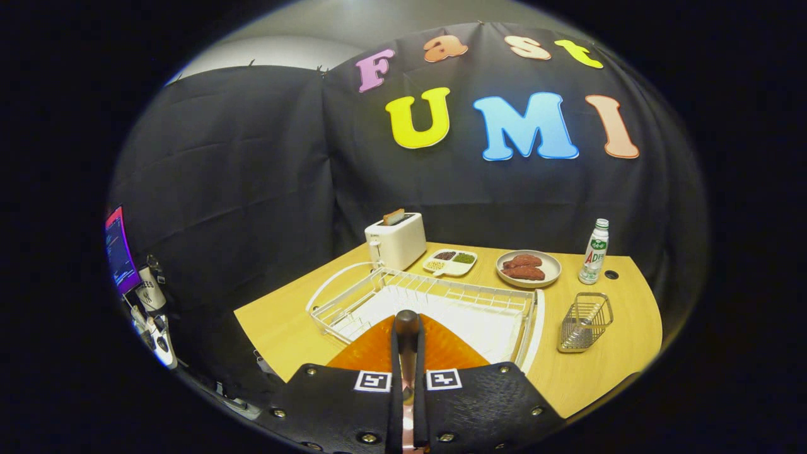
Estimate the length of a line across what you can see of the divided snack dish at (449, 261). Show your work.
True span ≈ 17.3 cm
Opposite edges: (423, 261), (475, 263)
Apparent span = √((475 − 423)² + (263 − 261)²) = 52 px
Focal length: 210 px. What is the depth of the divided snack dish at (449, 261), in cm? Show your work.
Distance = focal length × true span / apparent span = 210 × 17.3 / 52 = 69.9 cm
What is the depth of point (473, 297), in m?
0.460
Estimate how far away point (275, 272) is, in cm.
92.2
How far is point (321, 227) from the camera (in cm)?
112.6
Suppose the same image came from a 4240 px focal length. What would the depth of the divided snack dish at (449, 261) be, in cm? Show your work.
Distance = focal length × true span / apparent span = 4240 × 17.3 / 52 = 1410.6 cm
